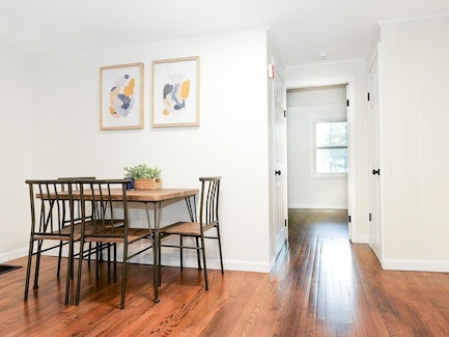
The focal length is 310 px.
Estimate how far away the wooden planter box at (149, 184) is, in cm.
272.9
